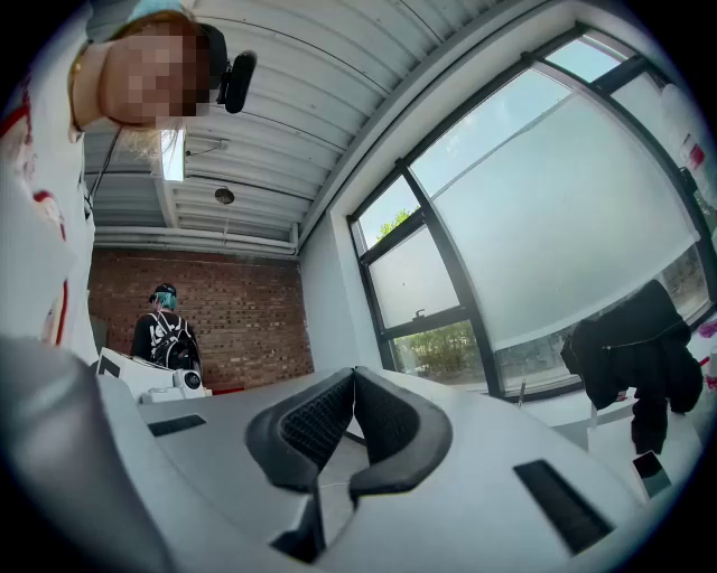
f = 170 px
Would you say point (267, 359) or point (360, 349) is farther from the camera?
a. point (267, 359)
b. point (360, 349)
Answer: a
how about point (443, 142), is it farther than 200 centimetres from the camera
a. No
b. Yes
Answer: a
Guess how far point (323, 148) is from the lens.
a. 147 centimetres
b. 68 centimetres
Answer: a
Please report the distance between the lens and point (244, 252).
a. 133 centimetres
b. 210 centimetres
c. 84 centimetres
d. 53 centimetres
Answer: b
